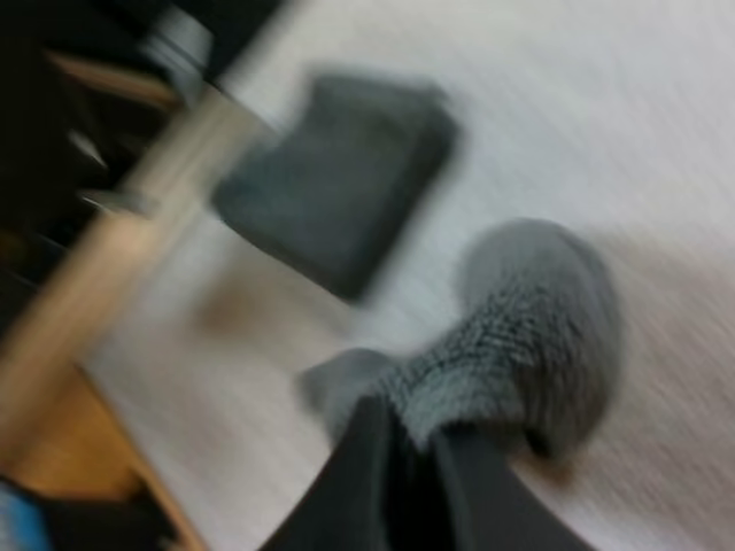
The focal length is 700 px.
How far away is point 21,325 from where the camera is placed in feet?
1.995

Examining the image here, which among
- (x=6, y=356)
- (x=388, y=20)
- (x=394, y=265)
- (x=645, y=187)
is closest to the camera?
(x=645, y=187)

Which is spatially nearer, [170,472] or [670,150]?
[670,150]

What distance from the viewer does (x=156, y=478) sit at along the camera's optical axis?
0.492 metres

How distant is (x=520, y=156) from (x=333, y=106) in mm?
125

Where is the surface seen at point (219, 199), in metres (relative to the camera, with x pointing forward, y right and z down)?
(0.476, -0.106, -0.059)

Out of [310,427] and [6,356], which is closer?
[310,427]

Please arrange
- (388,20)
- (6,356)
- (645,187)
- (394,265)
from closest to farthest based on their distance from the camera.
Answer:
(645,187) → (394,265) → (388,20) → (6,356)

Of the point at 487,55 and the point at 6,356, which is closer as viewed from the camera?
the point at 487,55

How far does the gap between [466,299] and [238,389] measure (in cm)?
17.4

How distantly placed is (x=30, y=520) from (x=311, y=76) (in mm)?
331

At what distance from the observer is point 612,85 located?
419 millimetres

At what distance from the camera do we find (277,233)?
444 millimetres

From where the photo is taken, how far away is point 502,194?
430mm

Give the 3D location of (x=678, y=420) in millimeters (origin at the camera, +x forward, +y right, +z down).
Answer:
(339, 145, 65)

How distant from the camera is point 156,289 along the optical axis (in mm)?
556

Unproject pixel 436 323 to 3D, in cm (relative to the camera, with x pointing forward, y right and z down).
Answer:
(42.2, 3.7, 2.2)

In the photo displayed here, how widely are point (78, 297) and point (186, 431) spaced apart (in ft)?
0.556

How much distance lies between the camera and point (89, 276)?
58.4 centimetres

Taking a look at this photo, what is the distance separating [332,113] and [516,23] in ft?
0.453

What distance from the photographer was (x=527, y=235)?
40.8cm

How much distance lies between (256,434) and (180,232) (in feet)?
0.627

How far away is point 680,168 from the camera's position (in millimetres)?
381
